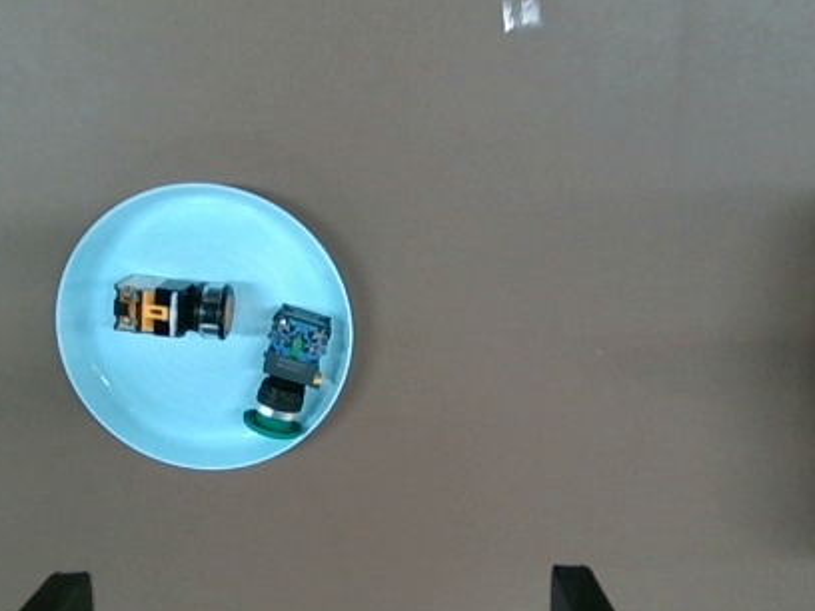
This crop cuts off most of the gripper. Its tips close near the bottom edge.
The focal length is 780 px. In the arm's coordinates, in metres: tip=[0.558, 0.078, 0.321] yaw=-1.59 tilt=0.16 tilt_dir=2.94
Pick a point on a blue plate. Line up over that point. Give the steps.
Blue plate: at (172, 398)
Spot straight below the gripper: (374, 263)
Gap right in the image ≈ -0.133 m
Gap up in the image ≈ -0.087 m
Image right, in the arm's axes = (cos(yaw), sin(yaw)) = (cos(-1.59), sin(-1.59)) = (-0.019, -1.000)
Image up, in the arm's axes = (-sin(yaw), cos(yaw)) = (1.000, -0.019)
Move = gap right × image right + gap up × image up = -0.133 × (-0.019, -1.000) + (-0.087) × (1.000, -0.019) = (-0.084, 0.135) m
Target = tip + move = (0.558, 0.078) + (-0.084, 0.135) = (0.474, 0.213) m
Length of the move = √((-0.084)² + 0.135²) = 0.159 m
Lined up to begin with (within 0.02 m)? 0.159 ≥ 0.02, so no
